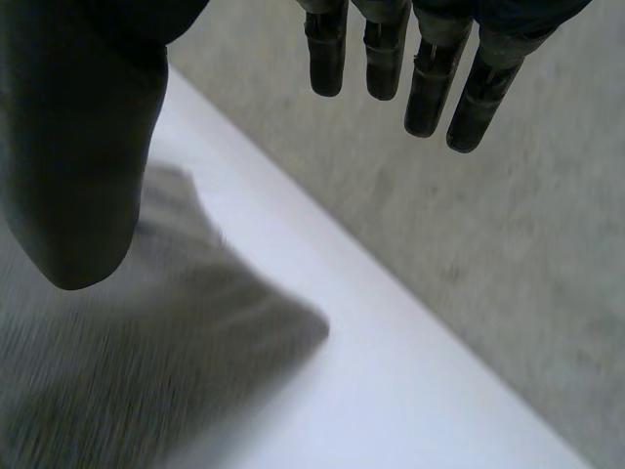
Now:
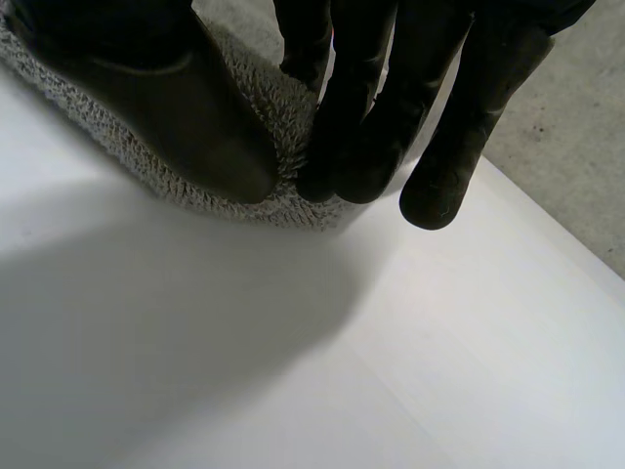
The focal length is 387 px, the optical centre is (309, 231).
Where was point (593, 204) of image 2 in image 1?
[507, 344]
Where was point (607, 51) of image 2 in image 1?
[503, 211]
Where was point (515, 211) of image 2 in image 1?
[430, 364]
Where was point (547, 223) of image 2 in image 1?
[465, 365]
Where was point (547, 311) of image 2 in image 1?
out of view
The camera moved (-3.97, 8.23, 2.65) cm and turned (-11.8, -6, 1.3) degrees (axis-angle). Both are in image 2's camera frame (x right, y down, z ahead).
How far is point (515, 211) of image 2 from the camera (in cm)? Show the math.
Same point in image 1: (430, 364)
Lens distortion: small
Corrected for the turn = (430, 364) rotated by (11.8, 6, -1.3) degrees = (471, 280)
Disparity in y = 280 - 211 = 69 px
Pixels from centre = 280 - 231 = 49 px
Depth = (focal length · move down - pixels from centre · move ahead) / disparity = (387 · 8.23 - 49 · 2.65) / 69 = (3185.01 - 129.85) / 69 = 3055.16 / 69 = 44.3 cm
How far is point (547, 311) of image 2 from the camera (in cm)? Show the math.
Same point in image 1: out of view, so can't triangulate
Estimated depth ≈ 26.2 cm
